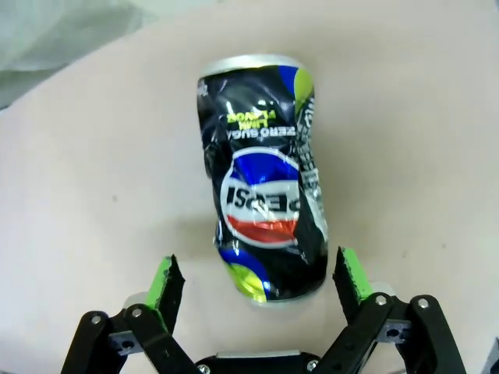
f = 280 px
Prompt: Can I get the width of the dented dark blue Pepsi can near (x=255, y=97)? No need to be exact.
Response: about 5 cm

